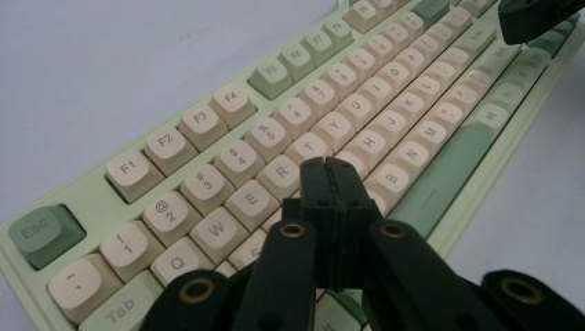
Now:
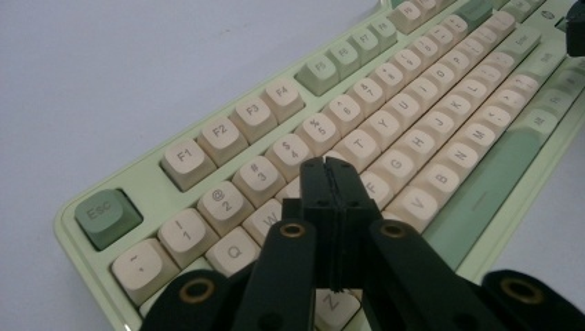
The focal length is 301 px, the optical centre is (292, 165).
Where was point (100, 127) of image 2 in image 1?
[53, 140]
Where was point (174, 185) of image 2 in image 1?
[120, 198]
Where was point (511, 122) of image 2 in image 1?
[464, 117]
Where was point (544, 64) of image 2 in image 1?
[498, 58]
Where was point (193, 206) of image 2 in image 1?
[139, 218]
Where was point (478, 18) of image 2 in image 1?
[434, 15]
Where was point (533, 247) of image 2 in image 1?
[488, 241]
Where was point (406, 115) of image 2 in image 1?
[358, 115]
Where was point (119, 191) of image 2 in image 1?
[61, 206]
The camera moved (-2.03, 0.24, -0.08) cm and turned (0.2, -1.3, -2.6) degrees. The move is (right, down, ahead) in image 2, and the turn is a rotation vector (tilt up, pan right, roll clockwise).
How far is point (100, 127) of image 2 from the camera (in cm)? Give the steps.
Same point in image 1: (53, 140)
Lens distortion: small
Without the rotation = (53, 140) rotated by (-0.2, 1.3, 2.6) degrees = (65, 131)
Shift in x = 65 − 100 = -35 px
Pixels from centre = 65 − 292 = -227 px
Depth = (focal length × move right − pixels from centre × move ahead) ÷ shift = (301 × (-2.03) − (-227) × (-0.08)) ÷ (-35) = (-611.03 − 18.16) ÷ (-35) = -629.19 ÷ (-35) = 18.0 cm
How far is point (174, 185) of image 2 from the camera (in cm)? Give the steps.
Same point in image 1: (120, 198)
Lens distortion: small
Without the rotation = (120, 198) rotated by (-0.2, 1.3, 2.6) degrees = (128, 191)
Shift in x = 128 − 174 = -46 px
Pixels from centre = 128 − 292 = -164 px
Depth = (focal length × move right − pixels from centre × move ahead) ÷ shift = (301 × (-2.03) − (-164) × (-0.08)) ÷ (-46) = (-611.03 − 13.12) ÷ (-46) = -624.15 ÷ (-46) = 13.6 cm
